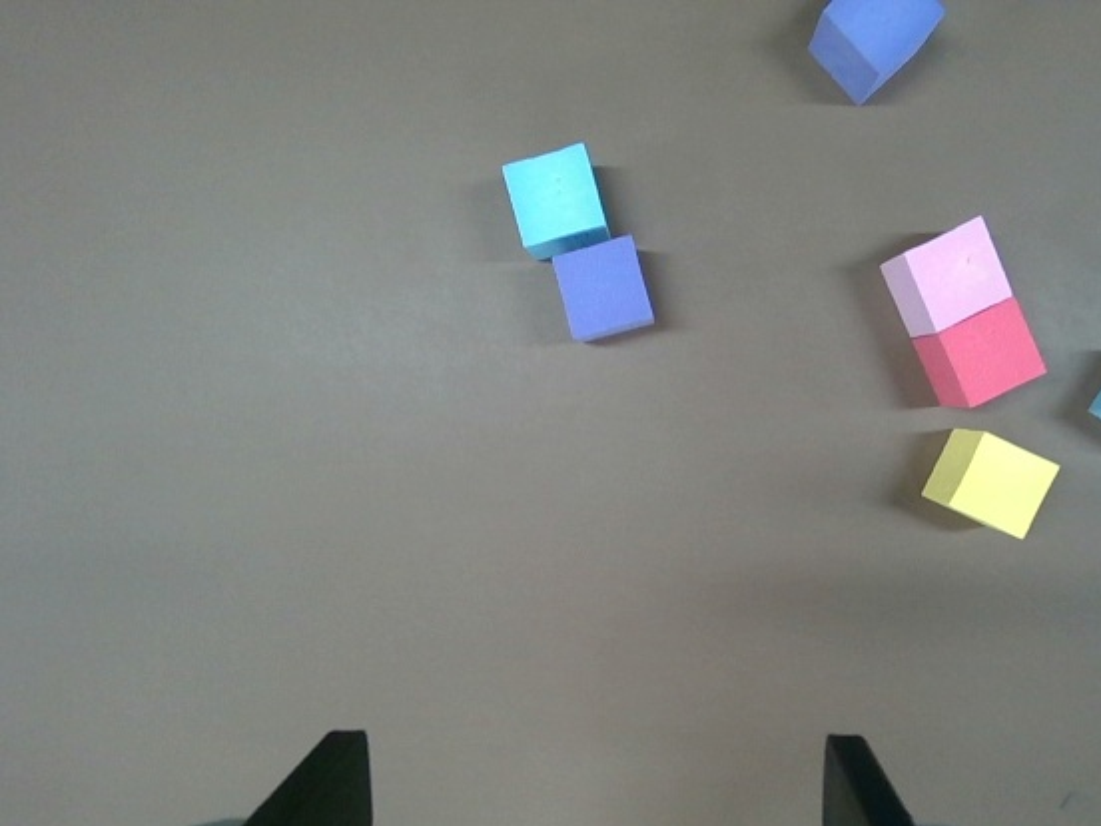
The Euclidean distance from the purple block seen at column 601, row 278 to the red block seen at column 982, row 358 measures 0.28 meters.
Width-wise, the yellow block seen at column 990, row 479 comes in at 0.08 meters.
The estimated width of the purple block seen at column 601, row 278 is 0.06 meters.
